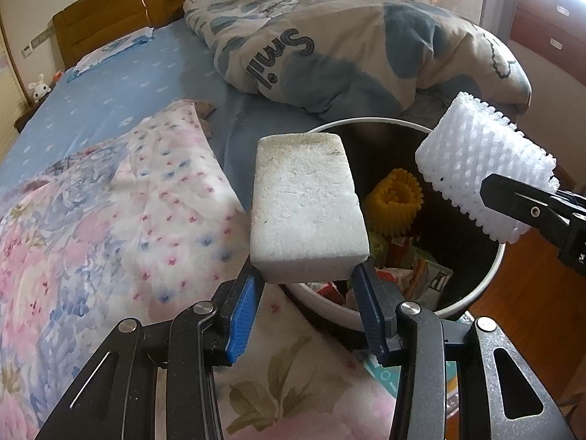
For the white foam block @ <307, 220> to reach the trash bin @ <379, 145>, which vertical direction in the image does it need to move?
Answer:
up
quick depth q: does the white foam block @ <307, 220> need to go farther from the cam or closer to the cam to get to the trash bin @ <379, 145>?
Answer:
farther
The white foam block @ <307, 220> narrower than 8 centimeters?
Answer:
yes
